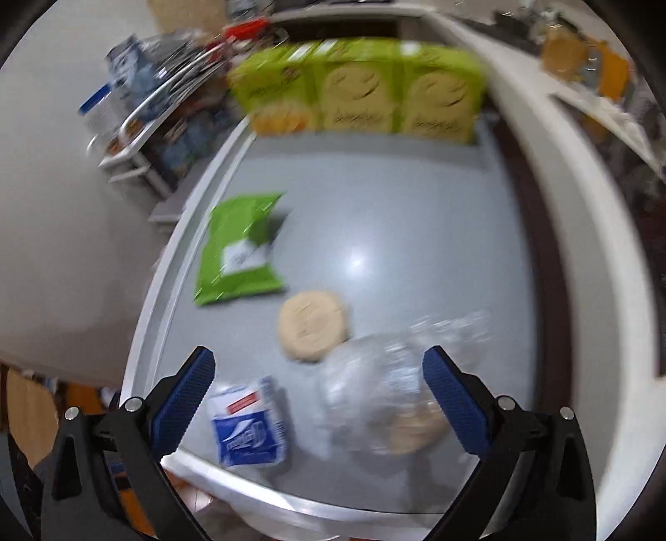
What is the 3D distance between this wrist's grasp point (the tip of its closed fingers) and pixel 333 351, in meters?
0.034

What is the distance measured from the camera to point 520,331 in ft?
0.529

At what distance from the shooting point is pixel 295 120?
11.19 inches

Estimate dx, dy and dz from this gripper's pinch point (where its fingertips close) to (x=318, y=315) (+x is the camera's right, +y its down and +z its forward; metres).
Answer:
(-0.002, -0.013, 0.042)

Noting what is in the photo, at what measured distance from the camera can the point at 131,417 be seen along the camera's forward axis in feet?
0.176

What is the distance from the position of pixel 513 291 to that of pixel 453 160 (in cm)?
16.6

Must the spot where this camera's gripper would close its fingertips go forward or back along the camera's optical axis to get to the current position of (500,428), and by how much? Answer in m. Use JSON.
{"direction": "back", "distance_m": 0.076}

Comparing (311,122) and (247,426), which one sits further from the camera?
(311,122)

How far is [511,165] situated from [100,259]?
866 millimetres

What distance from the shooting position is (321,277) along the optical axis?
0.212 metres

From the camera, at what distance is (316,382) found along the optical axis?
0.585 ft

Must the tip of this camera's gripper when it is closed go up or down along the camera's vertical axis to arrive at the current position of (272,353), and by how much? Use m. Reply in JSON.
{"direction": "down", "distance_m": 0.021}

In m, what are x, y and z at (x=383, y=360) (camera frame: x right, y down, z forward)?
(0.039, 0.049, 0.149)

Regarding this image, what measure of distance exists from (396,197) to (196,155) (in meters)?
0.709

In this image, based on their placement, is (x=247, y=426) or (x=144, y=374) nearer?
(x=247, y=426)

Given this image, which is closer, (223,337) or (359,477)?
(359,477)

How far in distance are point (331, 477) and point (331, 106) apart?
0.369m

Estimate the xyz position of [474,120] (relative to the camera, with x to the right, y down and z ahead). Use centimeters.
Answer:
(18.0, -18.6, 21.5)

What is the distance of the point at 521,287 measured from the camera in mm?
175

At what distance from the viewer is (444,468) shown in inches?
5.23

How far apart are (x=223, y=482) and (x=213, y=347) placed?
12.0cm

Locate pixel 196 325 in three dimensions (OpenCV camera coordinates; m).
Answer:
(-0.115, 0.042, 0.214)

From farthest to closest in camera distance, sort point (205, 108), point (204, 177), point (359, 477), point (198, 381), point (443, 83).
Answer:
point (205, 108) > point (204, 177) > point (443, 83) > point (359, 477) > point (198, 381)

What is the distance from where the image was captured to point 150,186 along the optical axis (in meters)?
0.585

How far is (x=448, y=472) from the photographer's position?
0.428 feet

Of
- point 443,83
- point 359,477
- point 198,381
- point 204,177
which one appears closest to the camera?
point 198,381

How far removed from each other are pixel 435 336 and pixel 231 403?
15.6 cm
